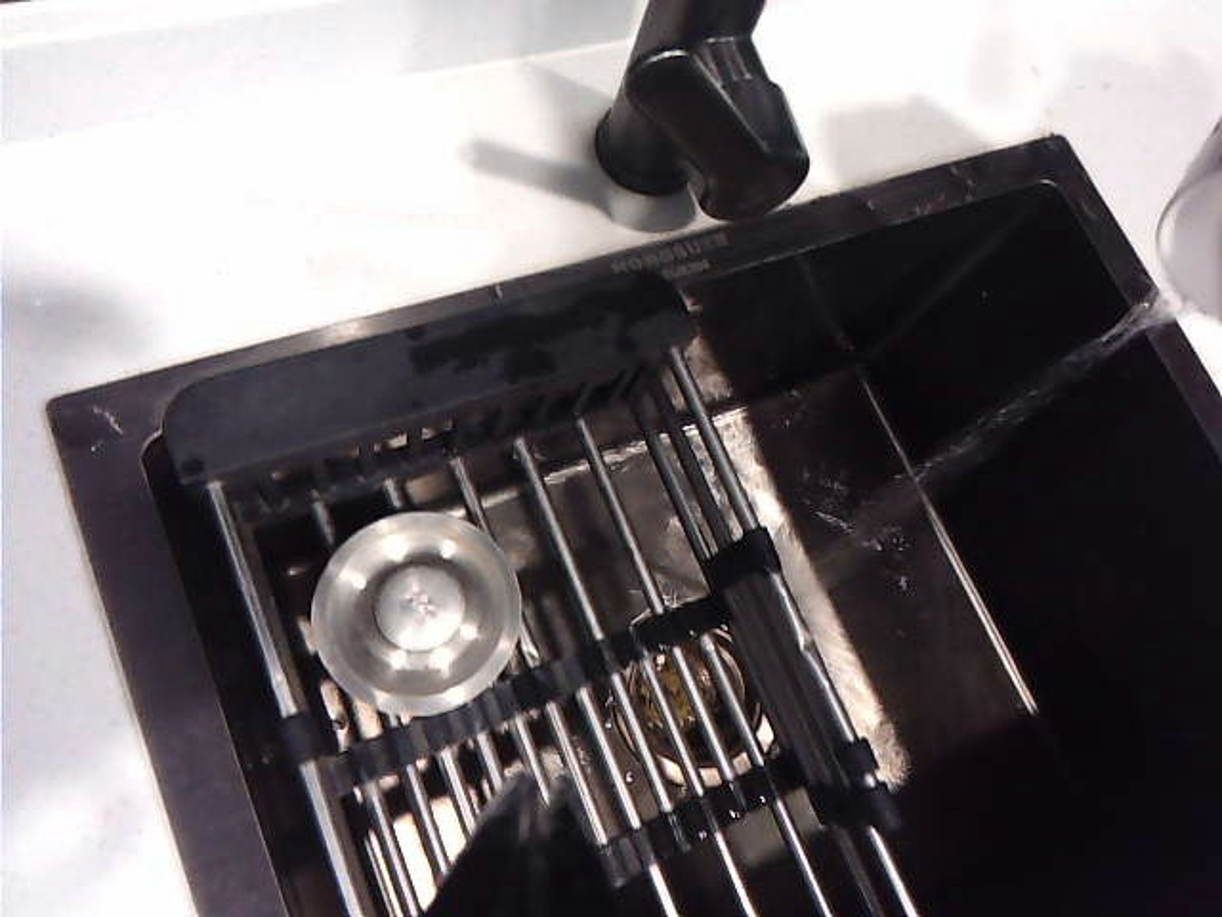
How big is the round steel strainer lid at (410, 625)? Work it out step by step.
True span ≈ 8.4 cm
Opposite edges: (374, 705), (460, 520)
Span in the image = √((460 - 374)² + (705 - 520)²) = 204 px
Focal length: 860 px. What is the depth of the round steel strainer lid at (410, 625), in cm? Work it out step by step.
Distance from the camera = focal length × true span / span in the image = 860 × 8.4 / 204 = 35.4 cm
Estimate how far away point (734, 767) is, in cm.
39.5
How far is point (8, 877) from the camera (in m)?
0.261
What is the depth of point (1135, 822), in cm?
52.6
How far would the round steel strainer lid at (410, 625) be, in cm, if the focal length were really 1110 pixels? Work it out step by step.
Distance from the camera = focal length × true span / span in the image = 1110 × 8.4 / 204 = 45.7 cm
